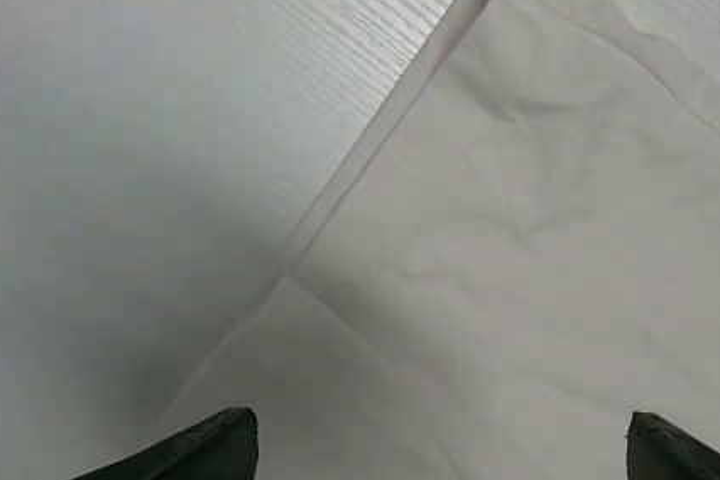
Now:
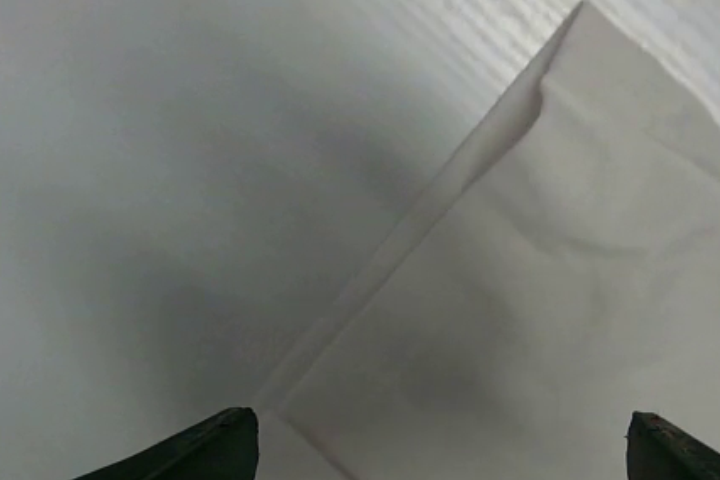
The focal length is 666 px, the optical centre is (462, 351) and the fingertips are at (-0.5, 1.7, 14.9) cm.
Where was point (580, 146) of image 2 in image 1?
[521, 28]
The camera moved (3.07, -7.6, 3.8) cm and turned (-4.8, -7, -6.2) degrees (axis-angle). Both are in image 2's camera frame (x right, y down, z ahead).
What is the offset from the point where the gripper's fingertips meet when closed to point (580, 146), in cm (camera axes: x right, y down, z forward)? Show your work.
In image 1: (521, 28)
Lens distortion: small
With the camera's turn undone = (521, 28) rotated by (4.8, 7, 6.2) degrees = (649, -39)
Disparity in y = -39 - 146 = -185 px
Pixels from centre = -39 - 351 = -390 px
Depth = (focal length * move down - pixels from centre * move ahead) / disparity = (666 * (-7.6) - (-390) * 3.8) / (-185) = (-5061.6 - (-1482)) / (-185) = -3579.6 / (-185) = 19.3 cm
Right of the camera = (x - centre x) * depth / focal length = (580 - 462) * 19.3 / 666 = 3.4 cm
Down from the camera = (y - centre y) * depth / focal length = (146 - 351) * 19.3 / 666 = -5.9 cm
Offset = (right, down, depth) - fingertips = (3.4, -5.9, 19.3) - (-0.5, 1.7, 14.9) = (3.9, -7.6, 4.4) cm
Would the fingertips close on that exact spot? no
